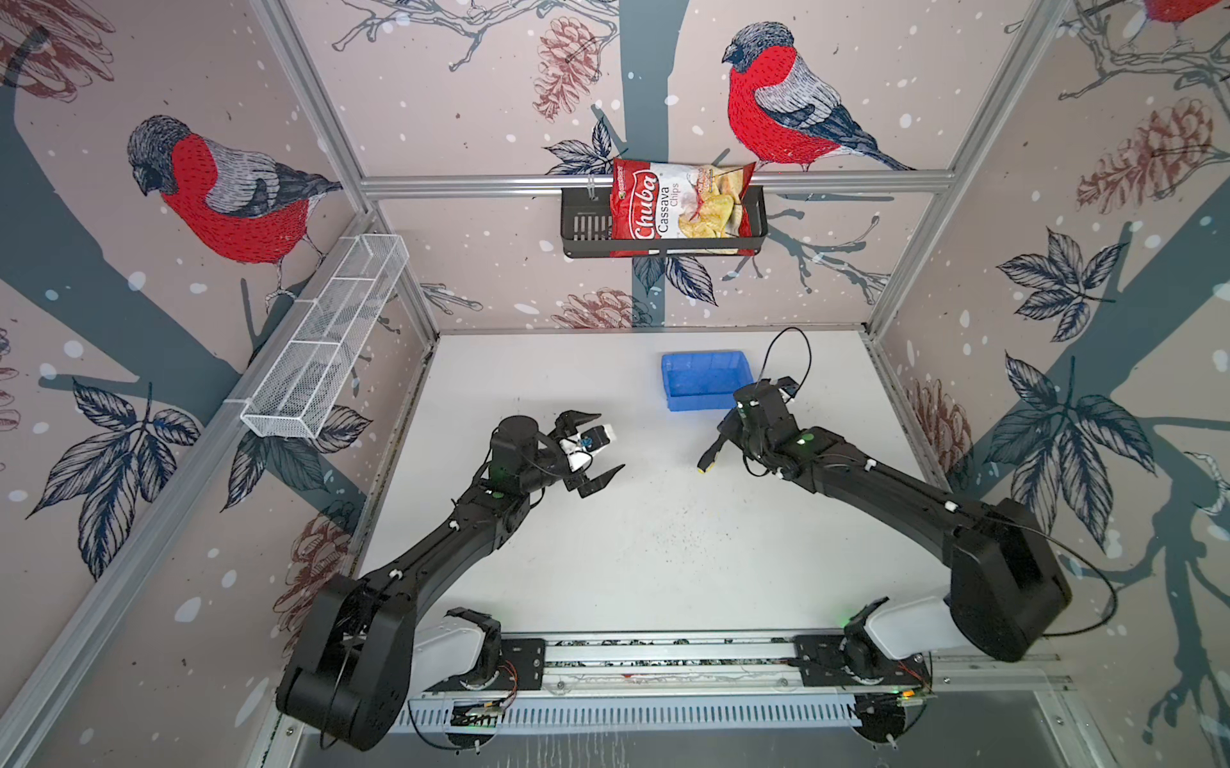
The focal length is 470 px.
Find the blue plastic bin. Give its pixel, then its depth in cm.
(694, 382), 110.6 cm
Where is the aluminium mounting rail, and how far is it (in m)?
(580, 665), 0.758 m
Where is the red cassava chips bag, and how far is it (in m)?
(652, 200), 0.892 m
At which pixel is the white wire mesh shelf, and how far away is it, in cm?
(303, 387), 72.5 cm
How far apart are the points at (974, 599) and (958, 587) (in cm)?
1.5
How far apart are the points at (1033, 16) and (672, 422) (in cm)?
92.5
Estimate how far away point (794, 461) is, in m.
0.618
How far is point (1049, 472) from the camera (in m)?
0.752
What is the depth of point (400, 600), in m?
0.440
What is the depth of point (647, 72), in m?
0.829
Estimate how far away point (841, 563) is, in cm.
81.7
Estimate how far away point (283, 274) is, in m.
0.769
